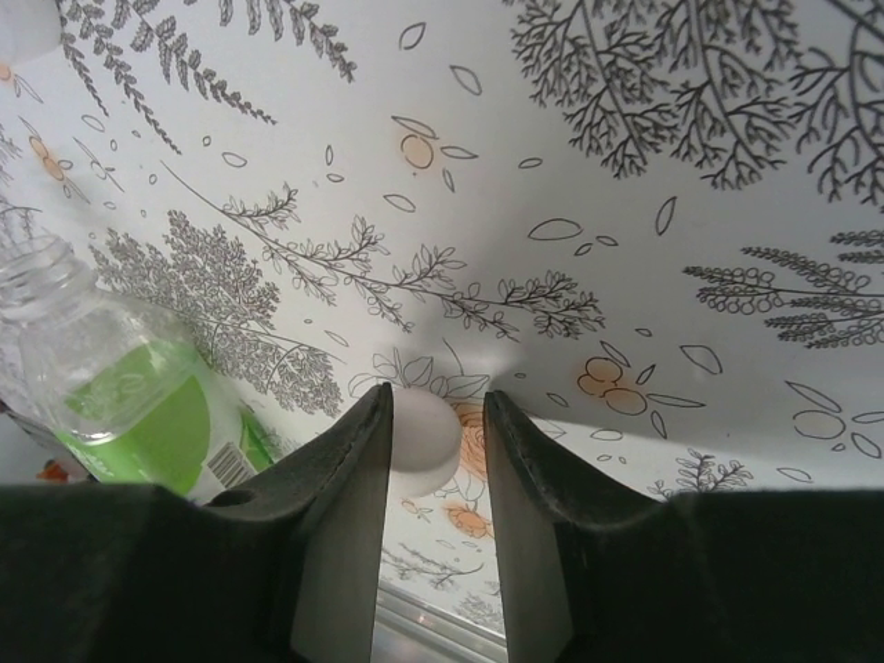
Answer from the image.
The gripper needs to line up with the white cap; what side-to-side move does that take (centimetres)? Tell me briefly.
Best guess: 0.4 cm to the left.

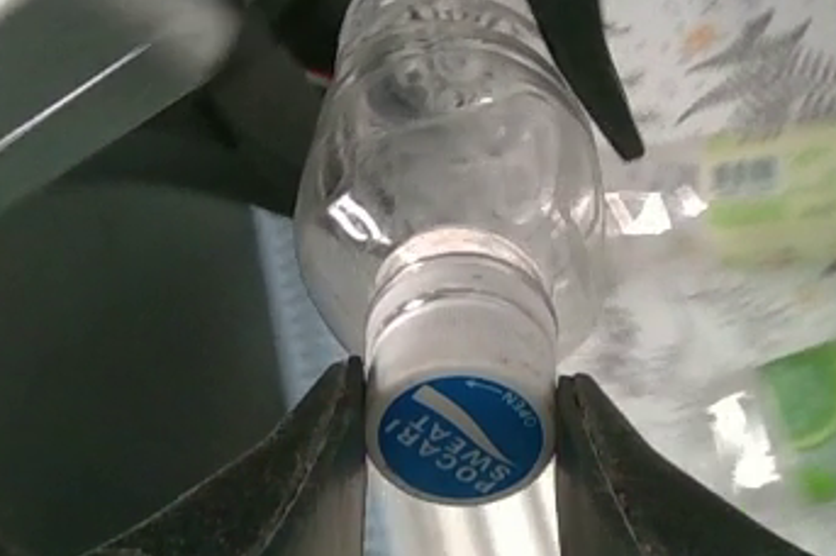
The gripper needs to line up with the blue cap at (456, 440); what side-to-side move does that take (centimetres)? Tell me briefly.
Best guess: 0.1 cm to the left.

